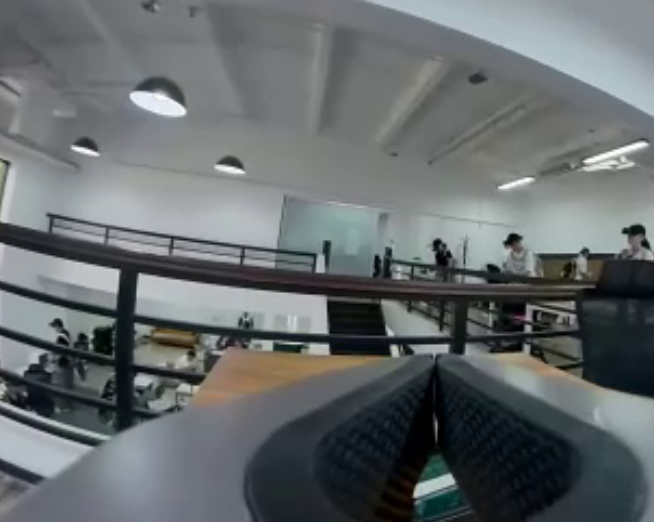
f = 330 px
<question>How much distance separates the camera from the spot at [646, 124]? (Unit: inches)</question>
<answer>The spot at [646, 124] sits about 54.4 inches away.</answer>
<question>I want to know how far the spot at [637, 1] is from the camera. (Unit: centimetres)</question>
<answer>127.3 centimetres from the camera.</answer>
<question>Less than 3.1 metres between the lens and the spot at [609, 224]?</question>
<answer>nope</answer>
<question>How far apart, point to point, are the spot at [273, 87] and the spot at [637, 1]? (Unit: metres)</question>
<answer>Roughly 5.045 metres in a straight line.</answer>
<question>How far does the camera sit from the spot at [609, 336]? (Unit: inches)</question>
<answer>41.0 inches or so.</answer>
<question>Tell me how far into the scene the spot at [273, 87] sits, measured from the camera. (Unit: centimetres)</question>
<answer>That's 500.7 centimetres.</answer>
